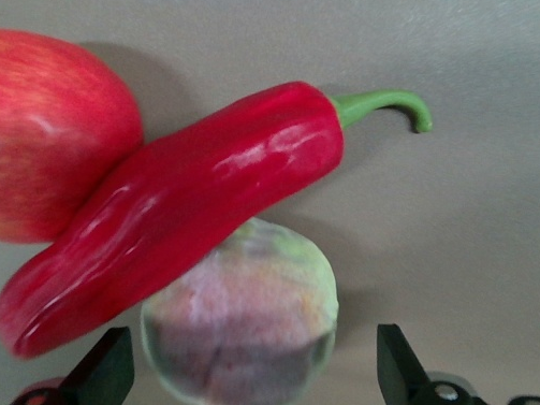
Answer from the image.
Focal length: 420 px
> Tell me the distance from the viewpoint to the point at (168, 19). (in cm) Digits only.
16.9
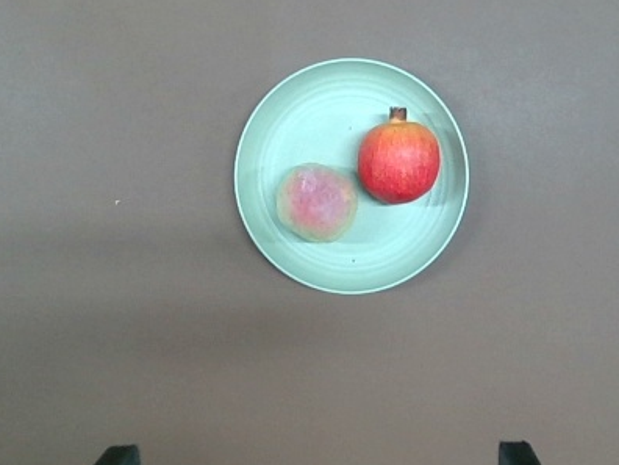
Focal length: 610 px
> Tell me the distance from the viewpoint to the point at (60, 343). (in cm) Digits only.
64.7
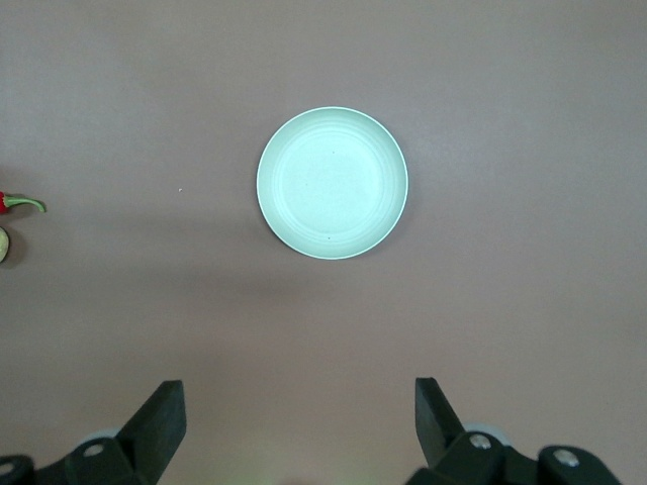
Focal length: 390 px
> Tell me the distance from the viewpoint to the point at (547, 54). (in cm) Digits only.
56.8
